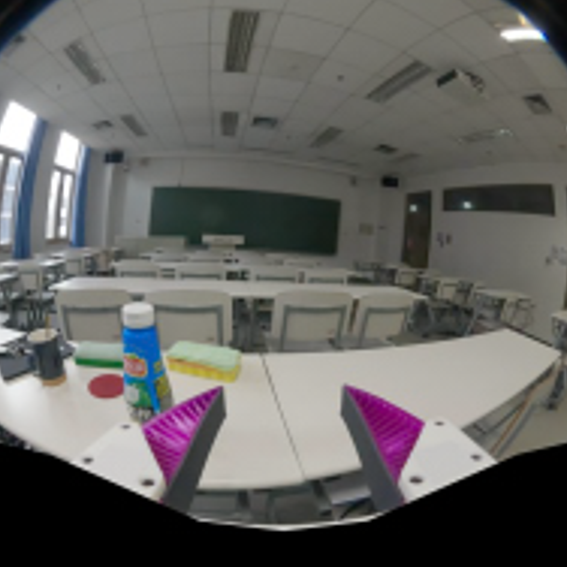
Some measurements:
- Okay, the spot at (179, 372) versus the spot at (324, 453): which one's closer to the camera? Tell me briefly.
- Looks like the spot at (324, 453).
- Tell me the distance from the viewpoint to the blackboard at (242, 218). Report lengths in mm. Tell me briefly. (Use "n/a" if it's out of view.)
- About 6024 mm.
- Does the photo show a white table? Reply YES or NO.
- YES
